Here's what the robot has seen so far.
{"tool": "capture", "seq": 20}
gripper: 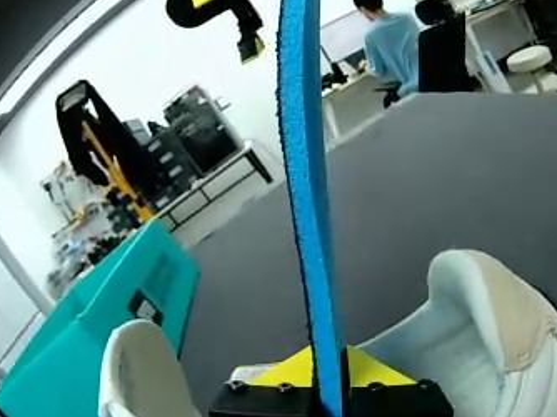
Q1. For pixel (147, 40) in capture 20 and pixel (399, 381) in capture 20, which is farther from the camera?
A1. pixel (147, 40) in capture 20

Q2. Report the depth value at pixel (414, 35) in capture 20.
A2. ~1.97 m

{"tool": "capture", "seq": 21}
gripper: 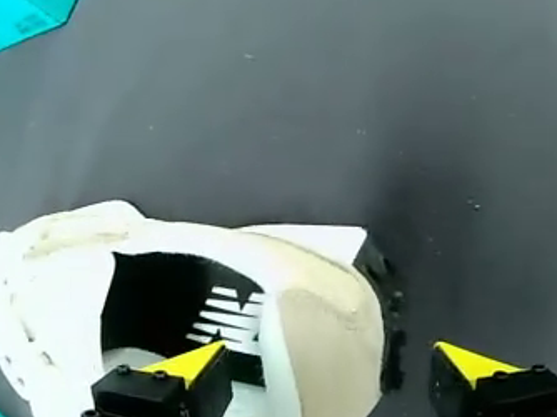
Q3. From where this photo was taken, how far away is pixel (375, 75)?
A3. ~0.19 m

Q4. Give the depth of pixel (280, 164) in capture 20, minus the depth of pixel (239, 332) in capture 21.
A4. 2.93 m

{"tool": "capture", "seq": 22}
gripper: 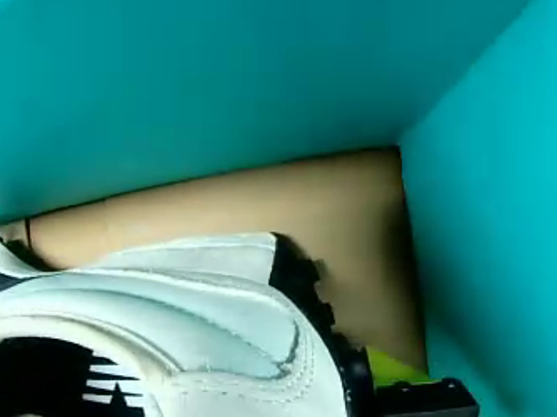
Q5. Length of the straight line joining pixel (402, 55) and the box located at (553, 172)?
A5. ~0.04 m

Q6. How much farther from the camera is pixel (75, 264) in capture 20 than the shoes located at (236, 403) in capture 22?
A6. 2.87 m

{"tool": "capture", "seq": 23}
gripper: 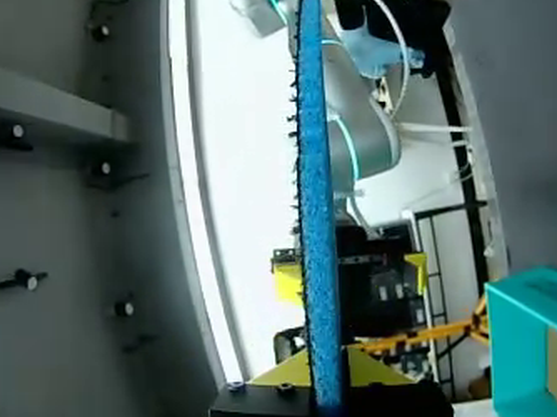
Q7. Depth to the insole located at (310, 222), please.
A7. ~0.08 m

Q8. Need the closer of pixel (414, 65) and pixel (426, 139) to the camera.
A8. pixel (414, 65)

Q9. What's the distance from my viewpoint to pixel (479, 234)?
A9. ~2.81 m

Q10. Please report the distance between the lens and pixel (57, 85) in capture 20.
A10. ~2.84 m

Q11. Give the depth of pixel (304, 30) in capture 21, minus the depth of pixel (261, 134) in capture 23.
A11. -3.02 m

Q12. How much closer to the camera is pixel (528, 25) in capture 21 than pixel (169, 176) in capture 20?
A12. 2.55 m

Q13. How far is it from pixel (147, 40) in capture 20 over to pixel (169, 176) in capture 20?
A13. ~1.28 m

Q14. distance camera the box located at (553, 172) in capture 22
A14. ~0.05 m

